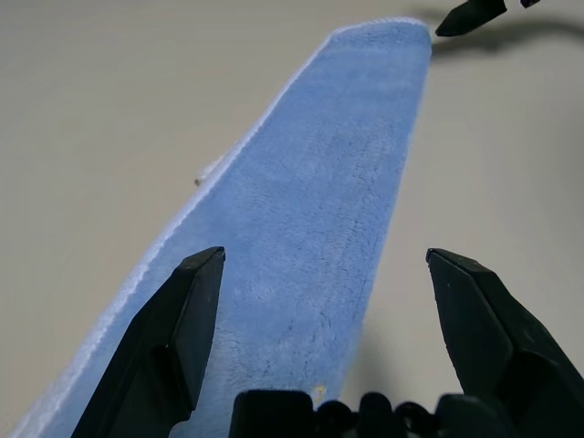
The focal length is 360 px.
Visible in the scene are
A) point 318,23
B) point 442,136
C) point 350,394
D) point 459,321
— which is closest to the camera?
point 459,321

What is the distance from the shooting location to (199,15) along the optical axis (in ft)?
1.31

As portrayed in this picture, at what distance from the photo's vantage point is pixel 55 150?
25.0 cm

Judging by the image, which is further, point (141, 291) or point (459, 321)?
point (141, 291)

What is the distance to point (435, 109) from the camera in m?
0.29

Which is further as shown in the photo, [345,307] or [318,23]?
[318,23]

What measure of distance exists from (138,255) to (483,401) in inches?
6.88

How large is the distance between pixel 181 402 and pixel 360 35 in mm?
362

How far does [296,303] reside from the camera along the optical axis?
0.573 ft

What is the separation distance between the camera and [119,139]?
25.7 cm

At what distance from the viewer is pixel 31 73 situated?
31.8 cm

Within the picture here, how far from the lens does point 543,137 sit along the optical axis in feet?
0.89

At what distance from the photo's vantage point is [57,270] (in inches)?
7.38

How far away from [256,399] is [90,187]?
0.21m

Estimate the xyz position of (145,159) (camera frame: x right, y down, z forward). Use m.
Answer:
(-0.099, -0.042, 0.243)

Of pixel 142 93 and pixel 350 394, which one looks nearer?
pixel 350 394

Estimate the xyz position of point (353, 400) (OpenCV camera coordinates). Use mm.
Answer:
(26, 77, 153)

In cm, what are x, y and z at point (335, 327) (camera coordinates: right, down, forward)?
(2.0, 5.0, 17.0)

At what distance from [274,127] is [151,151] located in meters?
0.09

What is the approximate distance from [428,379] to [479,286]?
0.09m

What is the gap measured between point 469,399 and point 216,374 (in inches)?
4.49

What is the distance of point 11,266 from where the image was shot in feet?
0.62

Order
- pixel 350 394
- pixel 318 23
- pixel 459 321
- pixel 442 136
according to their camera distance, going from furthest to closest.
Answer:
pixel 318 23 > pixel 442 136 > pixel 350 394 > pixel 459 321
